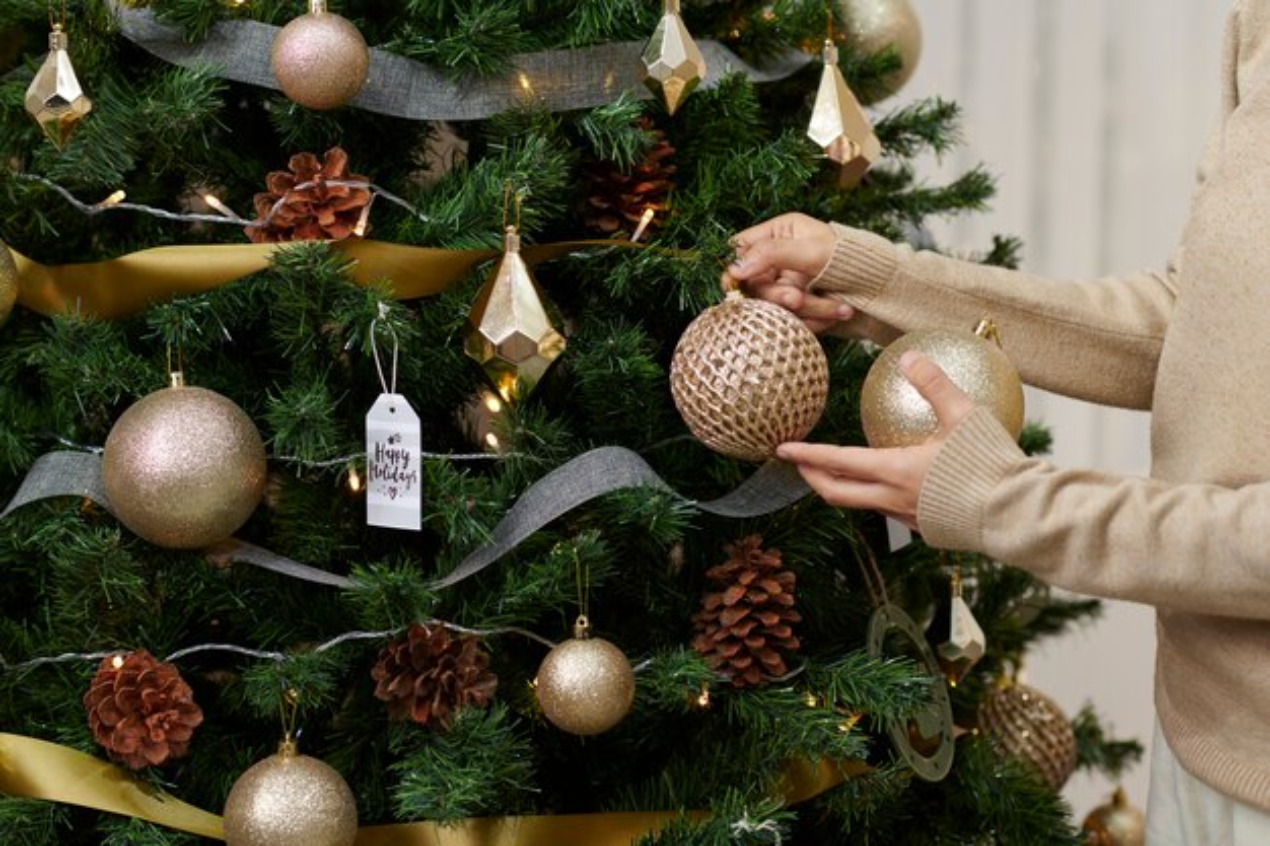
> Need to know how long the hanging ornament at (936, 715) is before moving on. [meters] Format: JSON
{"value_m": 0.10}
> Wider than 0.06 meters? I mean the faceted ornament at (512, 323). Format: JSON
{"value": false}
> Determine whether the textured gold ornament ball at (749, 378) is narrower than 0.031 meters. Format: JSON
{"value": false}
> Estimate how far from the lens the faceted ornament at (512, 323) is. [meters] Format: JSON
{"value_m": 1.22}
> How long is the faceted ornament at (512, 323) from one end to the other? [meters] Format: JSON
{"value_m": 0.08}
> Determine the physical width of the gold bauble at (183, 467). [meters] Format: JSON
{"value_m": 0.08}
